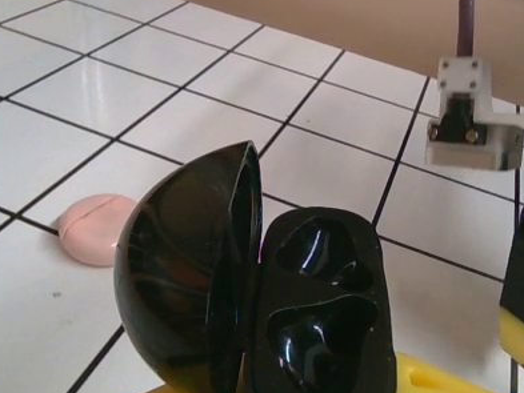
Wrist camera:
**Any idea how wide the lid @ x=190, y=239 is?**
0.8 inches

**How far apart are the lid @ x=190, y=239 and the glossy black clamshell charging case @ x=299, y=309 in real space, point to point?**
0.7 inches

